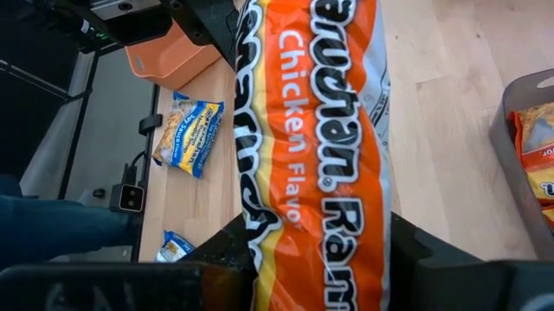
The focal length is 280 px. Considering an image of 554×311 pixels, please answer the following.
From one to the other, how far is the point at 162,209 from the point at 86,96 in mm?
2272

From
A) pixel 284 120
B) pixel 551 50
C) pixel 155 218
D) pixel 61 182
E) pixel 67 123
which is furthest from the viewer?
pixel 67 123

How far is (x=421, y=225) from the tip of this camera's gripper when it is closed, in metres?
0.278

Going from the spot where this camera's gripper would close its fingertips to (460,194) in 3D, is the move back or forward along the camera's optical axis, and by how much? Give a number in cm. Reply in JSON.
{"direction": "forward", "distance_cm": 21.2}

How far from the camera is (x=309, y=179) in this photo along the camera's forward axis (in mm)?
57

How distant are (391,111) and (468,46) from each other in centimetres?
13.0

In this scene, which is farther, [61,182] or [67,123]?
[67,123]

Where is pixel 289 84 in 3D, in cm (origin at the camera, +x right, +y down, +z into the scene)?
(0.3, -1.6, 6.0)

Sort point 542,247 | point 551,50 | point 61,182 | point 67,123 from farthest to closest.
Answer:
point 67,123 > point 61,182 > point 551,50 > point 542,247

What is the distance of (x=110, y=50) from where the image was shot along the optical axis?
2.281 m

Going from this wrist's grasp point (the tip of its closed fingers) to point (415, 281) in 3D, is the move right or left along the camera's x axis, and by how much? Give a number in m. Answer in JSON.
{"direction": "right", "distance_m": 0.017}

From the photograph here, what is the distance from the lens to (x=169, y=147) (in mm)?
474

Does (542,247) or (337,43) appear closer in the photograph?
(337,43)

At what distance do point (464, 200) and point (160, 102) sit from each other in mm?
541

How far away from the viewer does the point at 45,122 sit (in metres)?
2.206

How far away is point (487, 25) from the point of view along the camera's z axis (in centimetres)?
36.4

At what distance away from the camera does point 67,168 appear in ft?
6.706

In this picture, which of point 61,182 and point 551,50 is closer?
point 551,50

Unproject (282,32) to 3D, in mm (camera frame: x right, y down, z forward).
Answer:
(1, -28, 62)

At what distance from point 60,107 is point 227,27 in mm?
2838

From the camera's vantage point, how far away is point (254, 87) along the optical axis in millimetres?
63

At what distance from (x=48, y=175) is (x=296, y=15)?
2689mm

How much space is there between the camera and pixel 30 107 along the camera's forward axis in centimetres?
212.4

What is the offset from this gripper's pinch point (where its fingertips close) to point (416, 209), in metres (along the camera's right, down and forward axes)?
(0.157, 0.044, 0.225)

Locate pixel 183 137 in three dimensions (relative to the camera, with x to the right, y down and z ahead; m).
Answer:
(-0.158, -0.034, 0.472)

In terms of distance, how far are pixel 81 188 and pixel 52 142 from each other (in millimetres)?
640

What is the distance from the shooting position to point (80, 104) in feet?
7.321
